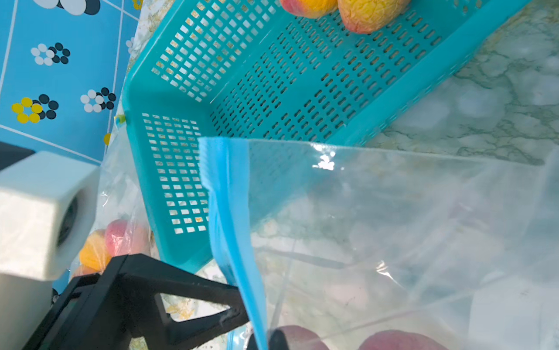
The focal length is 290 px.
- the teal basket located at x=165, y=143 camera range: 354 millimeters.
- the teal basket located at x=165, y=143–point x=168, y=321 distance: 230 millimeters.
- Euclidean distance point x=483, y=104 to point x=220, y=94: 305 millimeters.
- point x=502, y=77 to point x=66, y=70 dist: 686 millimeters.
- point x=42, y=113 z-depth: 536 millimeters.
- distance point x=42, y=113 to point x=427, y=69: 658 millimeters.
